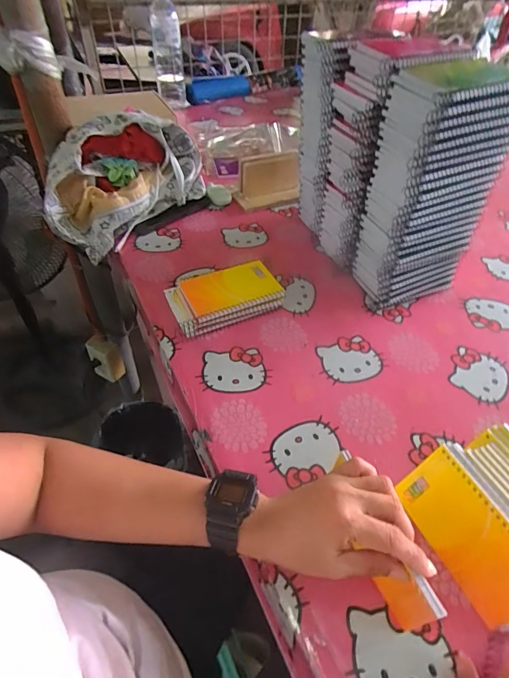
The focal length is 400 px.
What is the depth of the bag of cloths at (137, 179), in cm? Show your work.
Edges: (48, 225), (188, 134)
Actual size ≈ 29.7 cm
Apparent size = √((188 − 48)² + (225 − 134)²) = 167 px
Depth = focal length × actual size ÷ apparent size = 400 × 29.7 ÷ 167 = 71.1 cm
